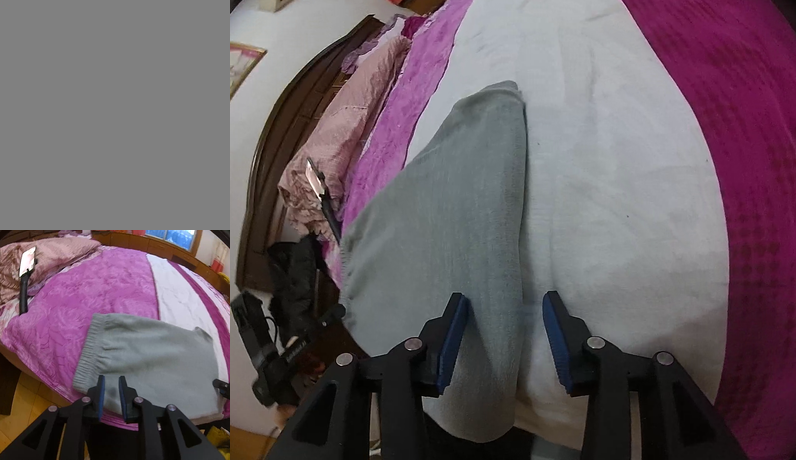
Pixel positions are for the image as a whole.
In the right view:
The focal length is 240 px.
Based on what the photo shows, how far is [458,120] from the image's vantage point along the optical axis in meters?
0.162

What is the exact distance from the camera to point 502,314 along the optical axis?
0.105 meters

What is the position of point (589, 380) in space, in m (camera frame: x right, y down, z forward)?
(0.025, 0.047, 0.061)

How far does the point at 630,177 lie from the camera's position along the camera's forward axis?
0.084 metres

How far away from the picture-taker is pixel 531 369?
0.096m

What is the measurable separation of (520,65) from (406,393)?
213 millimetres

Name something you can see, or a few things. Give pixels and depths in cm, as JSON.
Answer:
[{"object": "pants", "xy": [459, 226], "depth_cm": 13.8}]

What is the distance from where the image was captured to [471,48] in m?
0.255

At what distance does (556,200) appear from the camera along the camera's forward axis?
0.345ft

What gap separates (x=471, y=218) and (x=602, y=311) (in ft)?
0.278

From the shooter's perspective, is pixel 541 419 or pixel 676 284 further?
pixel 541 419

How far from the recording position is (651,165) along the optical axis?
0.257 feet

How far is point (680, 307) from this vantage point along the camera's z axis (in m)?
0.063

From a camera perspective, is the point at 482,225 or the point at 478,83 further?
the point at 478,83

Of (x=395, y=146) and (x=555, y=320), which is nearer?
(x=555, y=320)

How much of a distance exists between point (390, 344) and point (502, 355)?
0.130 meters

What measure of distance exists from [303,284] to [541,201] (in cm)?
93.2

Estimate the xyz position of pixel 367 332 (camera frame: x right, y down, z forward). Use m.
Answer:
(-0.158, 0.110, 0.204)
